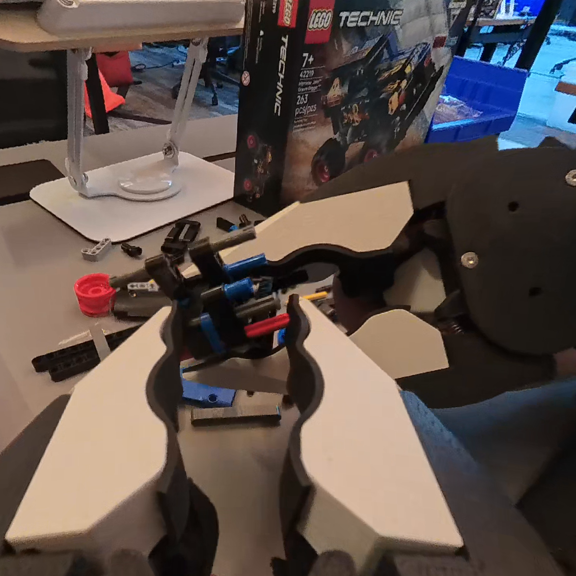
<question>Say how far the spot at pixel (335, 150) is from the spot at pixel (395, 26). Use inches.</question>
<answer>Around 4.5 inches</answer>
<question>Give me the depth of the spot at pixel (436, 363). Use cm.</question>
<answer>Around 14.7 centimetres</answer>
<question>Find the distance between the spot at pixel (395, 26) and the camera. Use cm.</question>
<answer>Around 43.6 centimetres</answer>
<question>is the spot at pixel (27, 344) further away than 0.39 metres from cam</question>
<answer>No</answer>
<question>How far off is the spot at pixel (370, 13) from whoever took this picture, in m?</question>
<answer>Around 0.403 metres</answer>
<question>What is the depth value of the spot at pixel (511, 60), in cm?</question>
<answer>Around 430.6 centimetres</answer>
